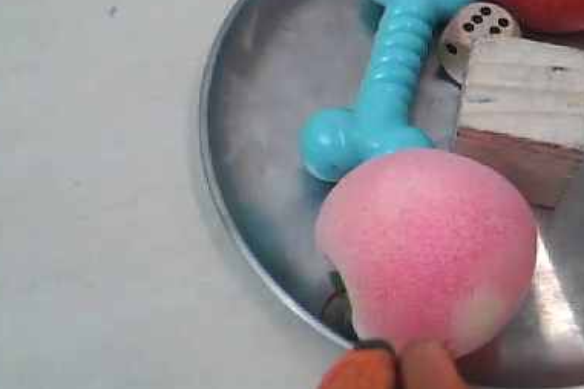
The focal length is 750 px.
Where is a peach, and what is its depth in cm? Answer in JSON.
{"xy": [428, 233], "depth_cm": 24.1}
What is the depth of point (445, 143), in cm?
34.5
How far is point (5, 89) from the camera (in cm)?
34.5
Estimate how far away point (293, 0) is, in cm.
37.4
